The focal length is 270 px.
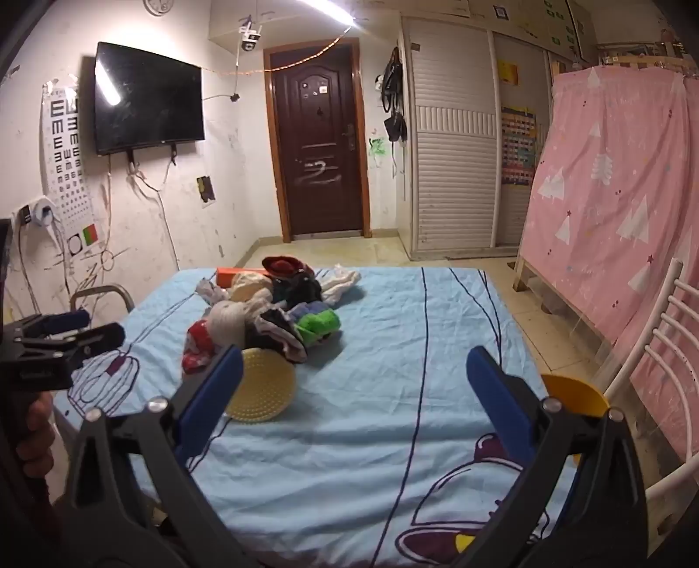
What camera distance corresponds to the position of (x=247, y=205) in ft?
8.071

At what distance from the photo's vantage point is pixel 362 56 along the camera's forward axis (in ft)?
6.142

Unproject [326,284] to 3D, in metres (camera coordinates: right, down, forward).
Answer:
(-0.038, 0.012, 0.363)

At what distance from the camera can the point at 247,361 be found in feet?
0.680

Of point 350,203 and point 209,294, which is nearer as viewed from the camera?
point 209,294

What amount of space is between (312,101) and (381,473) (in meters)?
2.720

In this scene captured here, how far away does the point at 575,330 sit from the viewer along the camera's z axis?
1.033 metres

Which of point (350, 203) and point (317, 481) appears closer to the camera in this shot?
point (317, 481)

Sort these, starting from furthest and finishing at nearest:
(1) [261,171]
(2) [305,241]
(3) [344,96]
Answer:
1. (2) [305,241]
2. (1) [261,171]
3. (3) [344,96]

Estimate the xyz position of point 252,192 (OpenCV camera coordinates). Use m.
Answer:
(-1.022, -0.839, 2.481)

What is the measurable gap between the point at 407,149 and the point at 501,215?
3.240 feet

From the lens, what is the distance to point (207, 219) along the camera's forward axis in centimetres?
169.9

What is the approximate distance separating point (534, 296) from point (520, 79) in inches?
70.56

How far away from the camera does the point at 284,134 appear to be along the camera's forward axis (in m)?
2.285

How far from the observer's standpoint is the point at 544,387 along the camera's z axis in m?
0.197

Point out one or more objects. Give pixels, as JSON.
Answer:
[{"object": "pink curtain", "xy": [612, 210]}, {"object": "white chair", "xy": [647, 337]}]

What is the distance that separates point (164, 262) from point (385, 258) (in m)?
1.667

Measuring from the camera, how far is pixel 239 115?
2.095 m
